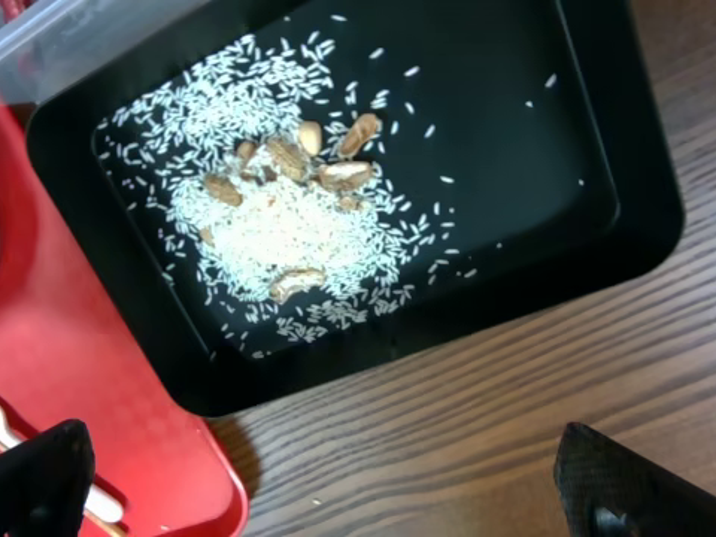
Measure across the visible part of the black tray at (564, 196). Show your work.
True size ≈ 27.5 cm
Edge pixels: (86, 251), (645, 69)
Size in pixels = √((645 − 86)² + (251 − 69)²) = 588 px
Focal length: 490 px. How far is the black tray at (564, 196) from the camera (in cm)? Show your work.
Distance = focal length × true size ÷ size in pixels = 490 × 27.5 ÷ 588 = 22.9 cm
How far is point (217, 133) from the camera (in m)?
0.260
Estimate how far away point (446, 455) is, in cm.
31.0
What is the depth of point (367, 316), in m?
0.283
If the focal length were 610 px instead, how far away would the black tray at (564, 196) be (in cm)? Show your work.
Distance = focal length × true size ÷ size in pixels = 610 × 27.5 ÷ 588 = 28.5 cm
